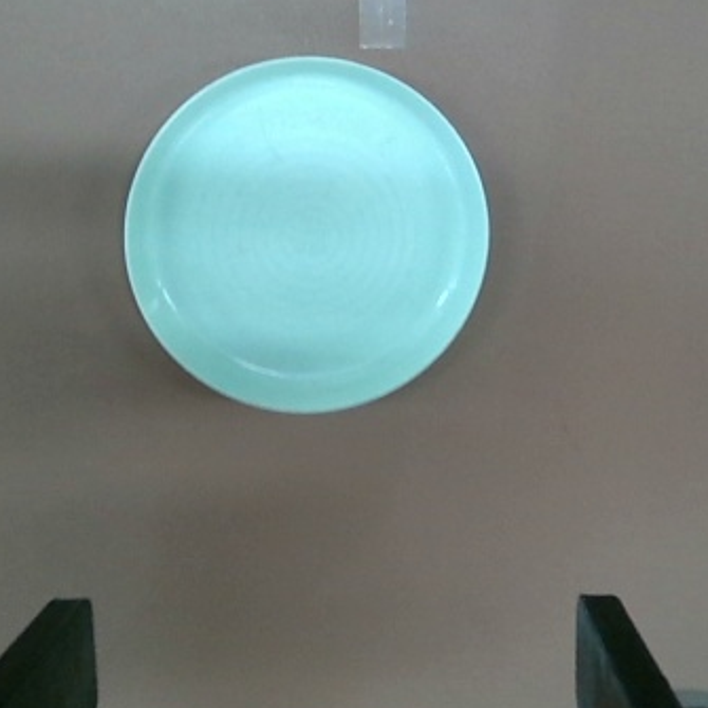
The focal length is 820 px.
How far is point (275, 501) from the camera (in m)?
0.477
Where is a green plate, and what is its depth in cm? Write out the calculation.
Pixel: (307, 210)
Edges: (125, 234), (487, 234)
Size in the image = 487 − 125 = 362 px
True size ≈ 18.5 cm
Depth = focal length × true size ÷ size in the image = 820 × 18.5 ÷ 362 = 41.9 cm
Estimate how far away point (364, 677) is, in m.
0.524
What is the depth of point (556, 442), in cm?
49.8
